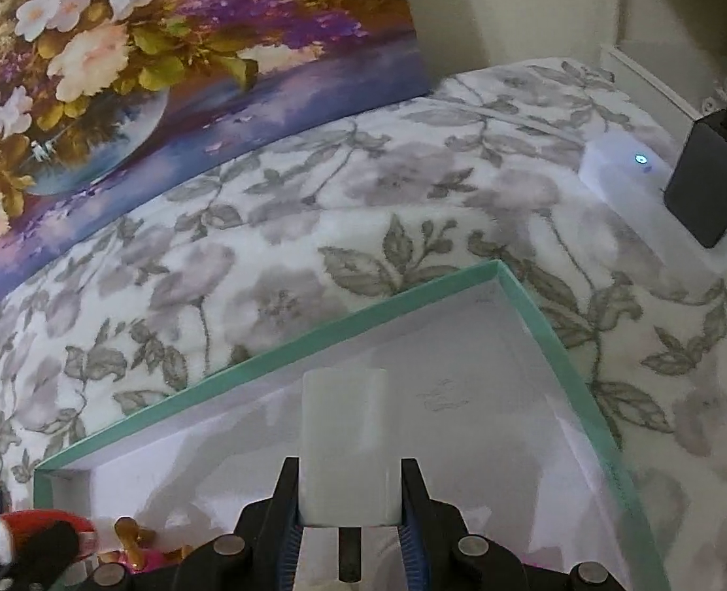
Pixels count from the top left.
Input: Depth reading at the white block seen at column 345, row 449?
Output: 9.3 centimetres
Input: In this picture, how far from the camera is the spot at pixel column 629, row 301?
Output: 18.7 centimetres
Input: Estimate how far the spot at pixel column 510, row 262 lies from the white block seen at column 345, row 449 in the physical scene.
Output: 15.7 centimetres
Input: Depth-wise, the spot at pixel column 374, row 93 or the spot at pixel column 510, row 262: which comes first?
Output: the spot at pixel column 510, row 262
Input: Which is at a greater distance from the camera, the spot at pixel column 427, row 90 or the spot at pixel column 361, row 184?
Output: the spot at pixel column 427, row 90
